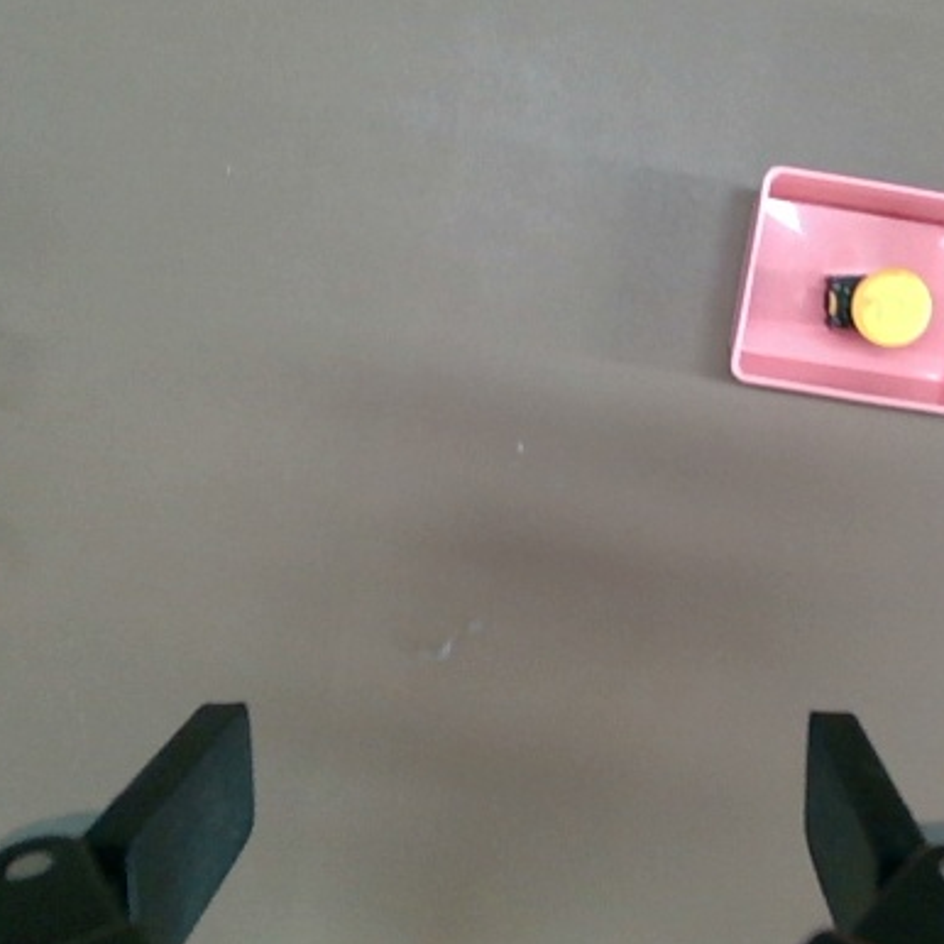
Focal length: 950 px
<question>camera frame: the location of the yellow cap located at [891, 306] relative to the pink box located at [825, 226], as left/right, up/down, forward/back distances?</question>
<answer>right 0.4 inches; down 2.1 inches; back 3.6 inches</answer>
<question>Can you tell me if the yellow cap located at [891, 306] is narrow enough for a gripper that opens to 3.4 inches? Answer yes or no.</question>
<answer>yes</answer>
